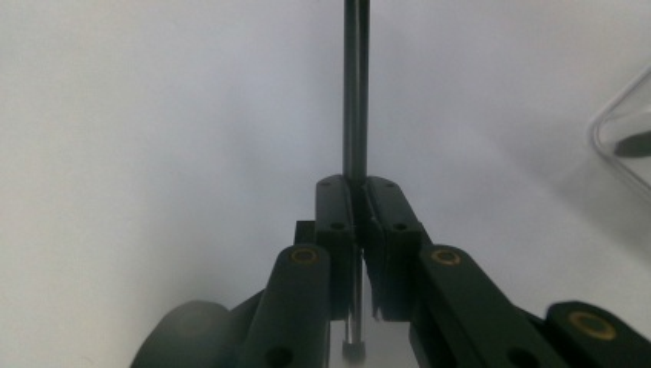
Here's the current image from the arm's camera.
Looking at point (166,143) and the pen at pixel (353,92), what sits nearer the lens is the pen at pixel (353,92).
The depth of point (547,186) is 12.8 cm.
Point (634,114) sits 11.8 cm from the camera.
